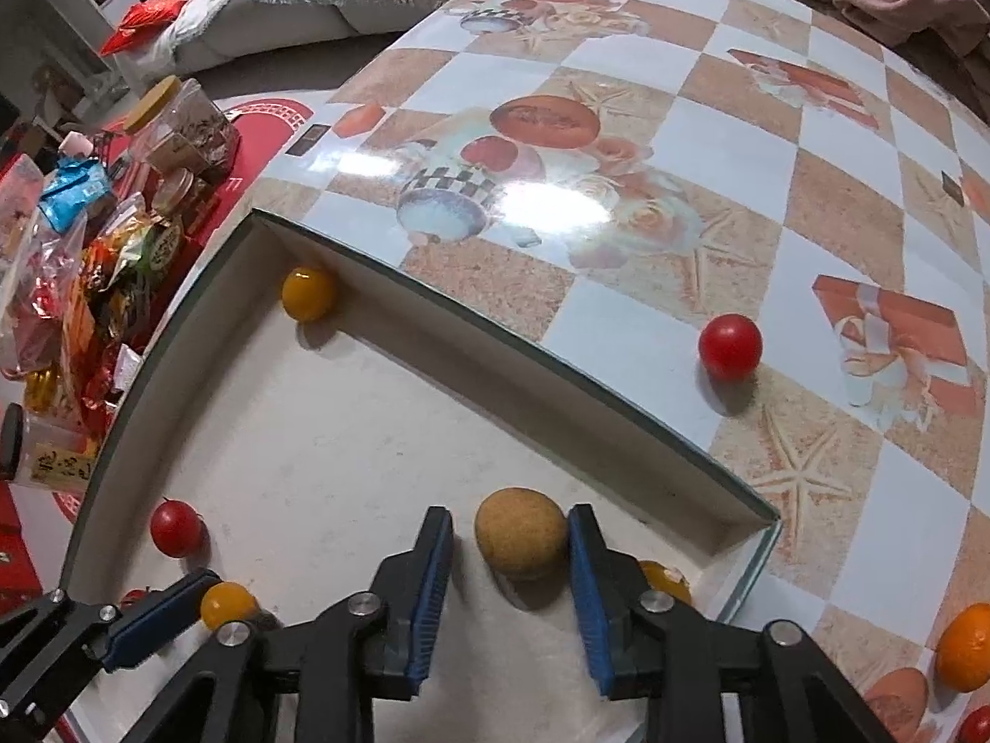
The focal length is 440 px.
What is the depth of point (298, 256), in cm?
15.7
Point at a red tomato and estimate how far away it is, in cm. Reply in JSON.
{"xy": [730, 345], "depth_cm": 11.9}
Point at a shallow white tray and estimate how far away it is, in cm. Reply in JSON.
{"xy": [312, 446], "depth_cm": 14.6}
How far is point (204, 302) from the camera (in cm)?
14.4
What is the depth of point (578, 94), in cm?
17.5
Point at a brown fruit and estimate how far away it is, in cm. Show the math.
Location: (519, 526)
Endpoints: (475, 534), (566, 534)
Size in the image = 566 - 475 = 91 px
True size: about 2.4 cm
Distance from the camera = focal length * true size / size in the image = 440 * 2.4 / 91 = 11.6 cm
